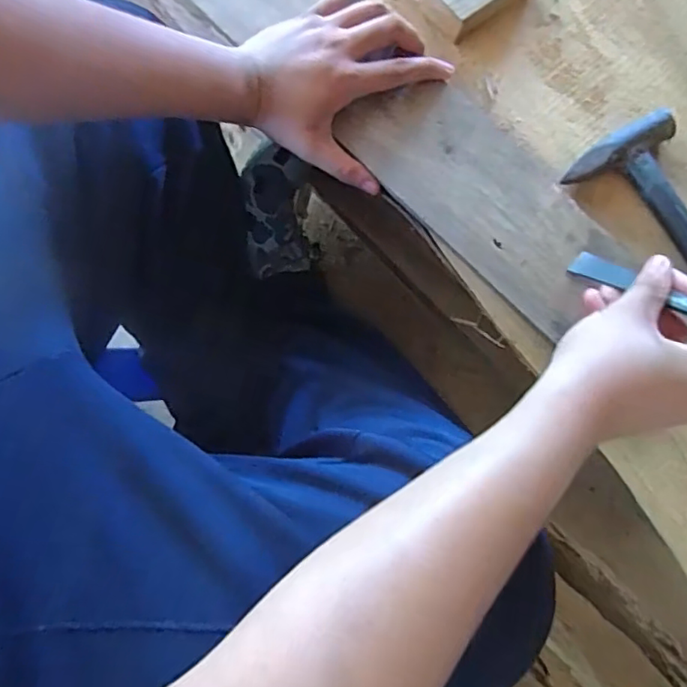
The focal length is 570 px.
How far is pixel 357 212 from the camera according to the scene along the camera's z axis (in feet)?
2.193

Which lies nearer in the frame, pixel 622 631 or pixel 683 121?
pixel 683 121

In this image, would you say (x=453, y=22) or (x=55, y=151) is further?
(x=453, y=22)

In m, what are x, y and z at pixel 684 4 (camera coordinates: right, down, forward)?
(0.296, -0.294, 0.475)

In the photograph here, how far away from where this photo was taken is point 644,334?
0.307 m

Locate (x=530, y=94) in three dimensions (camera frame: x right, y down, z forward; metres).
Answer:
(0.159, -0.210, 0.472)

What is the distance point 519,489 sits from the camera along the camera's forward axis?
27.9 centimetres

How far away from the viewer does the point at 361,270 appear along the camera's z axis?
746 millimetres

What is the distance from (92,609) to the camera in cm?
32.2

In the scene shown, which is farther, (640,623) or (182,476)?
(640,623)

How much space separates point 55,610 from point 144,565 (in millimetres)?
47

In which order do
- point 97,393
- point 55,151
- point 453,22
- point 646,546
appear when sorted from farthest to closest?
point 646,546 > point 453,22 > point 55,151 > point 97,393

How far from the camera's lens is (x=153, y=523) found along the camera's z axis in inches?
13.42

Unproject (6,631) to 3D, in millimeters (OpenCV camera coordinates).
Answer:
(-172, 148, 311)

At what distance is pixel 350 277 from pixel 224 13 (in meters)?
0.343

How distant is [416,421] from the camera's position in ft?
1.427

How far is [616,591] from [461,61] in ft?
1.913

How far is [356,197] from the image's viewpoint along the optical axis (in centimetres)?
66.2

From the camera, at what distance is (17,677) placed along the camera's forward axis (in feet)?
0.991

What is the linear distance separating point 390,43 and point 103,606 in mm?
426

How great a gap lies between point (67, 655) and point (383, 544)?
17.8 cm

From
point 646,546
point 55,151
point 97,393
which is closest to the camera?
point 97,393

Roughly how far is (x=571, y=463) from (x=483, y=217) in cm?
21.6
